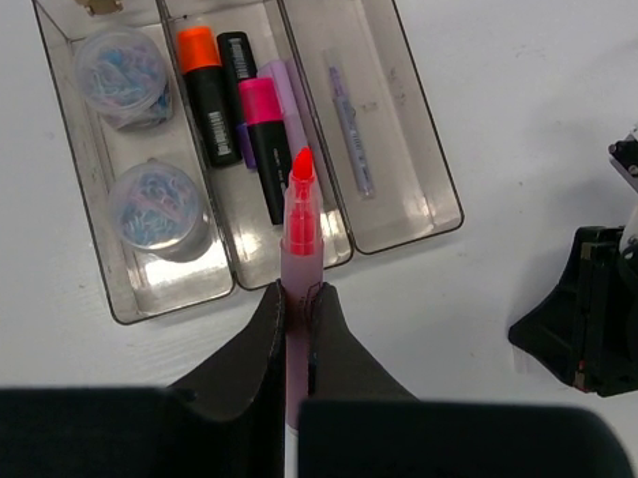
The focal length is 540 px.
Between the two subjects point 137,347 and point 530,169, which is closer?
point 137,347

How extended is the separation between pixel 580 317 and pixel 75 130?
341 mm

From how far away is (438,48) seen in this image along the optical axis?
0.434 m

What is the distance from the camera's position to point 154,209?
34.8 cm

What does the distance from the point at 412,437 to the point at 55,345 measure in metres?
0.403

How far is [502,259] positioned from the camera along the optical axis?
418 mm

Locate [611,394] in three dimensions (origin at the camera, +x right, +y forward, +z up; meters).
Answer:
(0.175, 0.316, -0.093)

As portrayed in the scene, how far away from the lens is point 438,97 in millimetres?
429

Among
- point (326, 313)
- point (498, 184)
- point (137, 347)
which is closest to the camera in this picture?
point (326, 313)

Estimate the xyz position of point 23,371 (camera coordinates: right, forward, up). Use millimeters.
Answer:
(-207, 376, -93)

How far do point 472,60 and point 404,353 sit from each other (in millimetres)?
244

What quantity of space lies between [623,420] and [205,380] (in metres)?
0.435

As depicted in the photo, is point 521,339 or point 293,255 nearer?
point 293,255

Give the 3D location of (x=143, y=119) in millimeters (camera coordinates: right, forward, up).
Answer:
(-124, 376, 85)

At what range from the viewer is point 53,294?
15.10 inches

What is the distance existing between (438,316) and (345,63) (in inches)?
8.35

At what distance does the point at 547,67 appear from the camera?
0.441 meters

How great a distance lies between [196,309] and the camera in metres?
0.393

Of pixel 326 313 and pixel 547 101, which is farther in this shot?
pixel 547 101

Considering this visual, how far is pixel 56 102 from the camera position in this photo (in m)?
0.399

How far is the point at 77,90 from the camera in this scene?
14.26 inches

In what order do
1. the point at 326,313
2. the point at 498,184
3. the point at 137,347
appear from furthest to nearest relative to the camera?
1. the point at 498,184
2. the point at 137,347
3. the point at 326,313

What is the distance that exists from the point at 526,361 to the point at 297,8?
0.332 m
